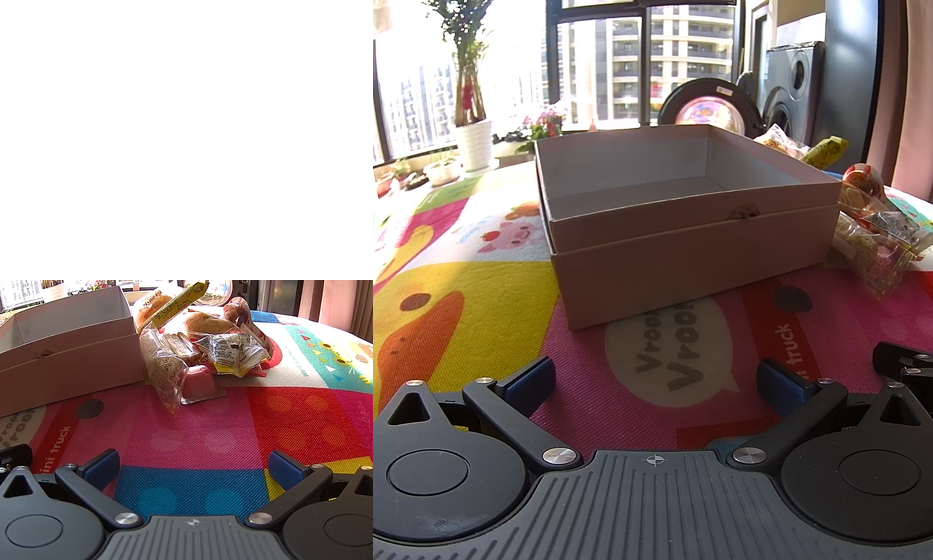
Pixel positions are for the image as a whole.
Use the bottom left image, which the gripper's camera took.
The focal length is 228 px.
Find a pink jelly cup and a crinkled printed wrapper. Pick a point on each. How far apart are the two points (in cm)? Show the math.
Pink jelly cup: at (199, 382), depth ≈ 20.1 cm
Crinkled printed wrapper: at (233, 353), depth ≈ 20.6 cm
Offset in the image plane ≈ 4.2 cm
Depth offset = 20.6 − 20.1 = 0.5 cm
Straight-line distance = √(offset in the image plane² + depth offset²) = √(4.2² + 0.5²) = 4.2 cm
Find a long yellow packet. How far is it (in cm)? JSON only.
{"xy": [181, 304], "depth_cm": 28.3}
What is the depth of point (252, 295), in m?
1.314
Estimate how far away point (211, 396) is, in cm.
20.9
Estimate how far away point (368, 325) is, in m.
0.472
